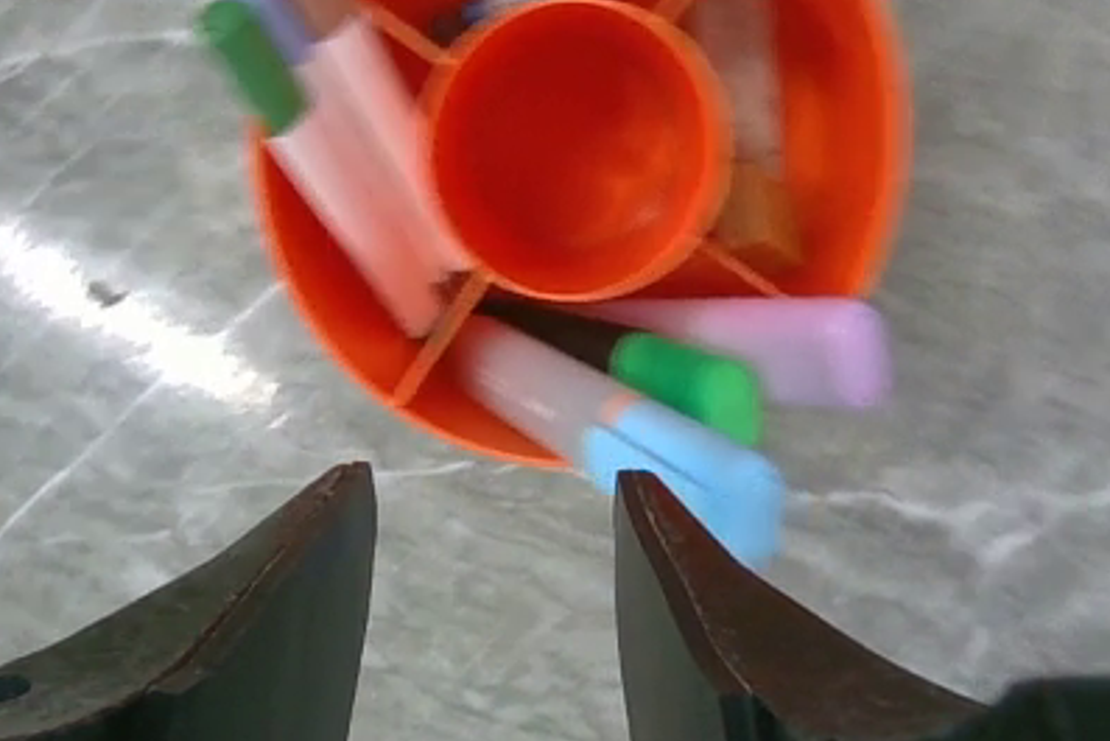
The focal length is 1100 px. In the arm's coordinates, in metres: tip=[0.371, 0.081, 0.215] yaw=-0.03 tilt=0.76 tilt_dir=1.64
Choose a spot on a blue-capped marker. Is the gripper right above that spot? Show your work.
Blue-capped marker: at (541, 390)
Where the gripper would land: (552, 377)
Error right in the picture ~ -0.003 m
Error up in the picture ~ -0.003 m
Picture right, in the arm's axes = (cos(yaw), sin(yaw)) = (cos(-0.03), sin(-0.03)) = (1.000, -0.030)
Picture up, in the arm's axes = (-sin(yaw), cos(yaw)) = (0.030, 1.000)
Move = error right * picture right + error up * picture up = -0.003 * (1.000, -0.030) + (-0.003) * (0.030, 1.000) = (-0.003, -0.003) m
Target = tip + move = (0.371, 0.081) + (-0.003, -0.003) = (0.368, 0.078) m
Length of the move = sqrt((-0.003)**2 + (-0.003)**2) = 0.004 m
Lined up (within 0.02 m)? 0.004 < 0.02, so yes
